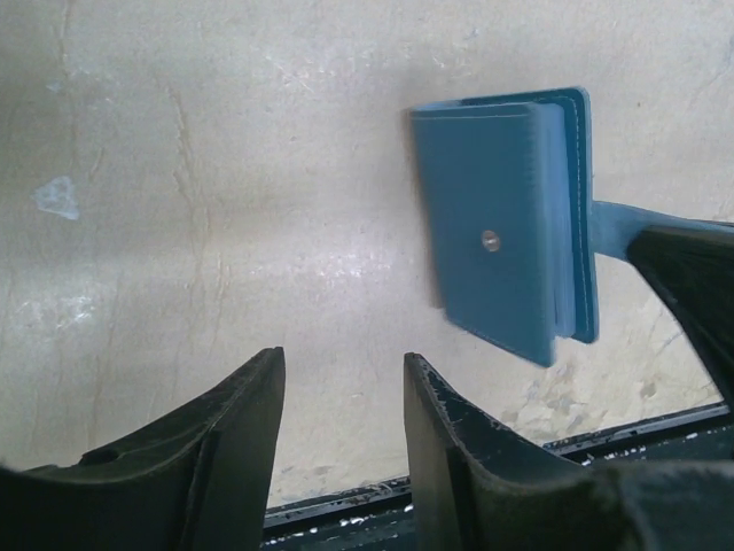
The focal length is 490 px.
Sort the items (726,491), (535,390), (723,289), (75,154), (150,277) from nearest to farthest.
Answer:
1. (726,491)
2. (723,289)
3. (75,154)
4. (150,277)
5. (535,390)

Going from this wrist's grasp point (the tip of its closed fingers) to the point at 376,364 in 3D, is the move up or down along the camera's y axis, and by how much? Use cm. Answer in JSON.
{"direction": "down", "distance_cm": 2.2}

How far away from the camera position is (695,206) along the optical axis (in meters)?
0.287

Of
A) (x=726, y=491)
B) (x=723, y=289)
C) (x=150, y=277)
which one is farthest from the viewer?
(x=150, y=277)

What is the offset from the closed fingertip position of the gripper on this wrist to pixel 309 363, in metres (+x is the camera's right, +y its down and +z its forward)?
(-0.022, 0.019, 0.102)

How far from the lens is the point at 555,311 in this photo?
188 mm

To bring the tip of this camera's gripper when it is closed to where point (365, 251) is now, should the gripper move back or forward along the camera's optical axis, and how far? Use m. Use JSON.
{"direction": "forward", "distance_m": 0.091}

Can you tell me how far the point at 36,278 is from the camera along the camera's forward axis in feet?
0.665

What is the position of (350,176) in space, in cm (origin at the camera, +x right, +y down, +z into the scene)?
(-0.8, -4.5, 22.5)

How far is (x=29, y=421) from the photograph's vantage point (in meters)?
0.221

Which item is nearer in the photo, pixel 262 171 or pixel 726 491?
pixel 726 491

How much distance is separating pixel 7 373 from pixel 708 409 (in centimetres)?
43.1

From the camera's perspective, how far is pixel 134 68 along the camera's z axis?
18.9cm

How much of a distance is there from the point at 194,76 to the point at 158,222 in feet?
0.201

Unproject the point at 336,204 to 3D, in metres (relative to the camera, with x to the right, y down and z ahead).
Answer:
(-0.014, -0.032, 0.228)

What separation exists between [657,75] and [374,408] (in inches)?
9.03

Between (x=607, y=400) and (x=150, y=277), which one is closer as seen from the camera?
(x=150, y=277)

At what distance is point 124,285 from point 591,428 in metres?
0.294

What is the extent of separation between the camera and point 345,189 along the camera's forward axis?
8.92 inches

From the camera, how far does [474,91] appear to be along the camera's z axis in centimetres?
22.8

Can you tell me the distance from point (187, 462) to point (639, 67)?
0.276m

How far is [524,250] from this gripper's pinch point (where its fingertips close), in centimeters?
8.6

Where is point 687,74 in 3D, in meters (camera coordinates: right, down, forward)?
(0.169, -0.106, 0.257)

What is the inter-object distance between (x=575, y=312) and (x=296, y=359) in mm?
133

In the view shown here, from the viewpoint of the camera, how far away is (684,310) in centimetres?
15.4

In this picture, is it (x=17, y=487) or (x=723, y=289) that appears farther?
(x=723, y=289)

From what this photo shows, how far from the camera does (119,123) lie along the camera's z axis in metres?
0.193
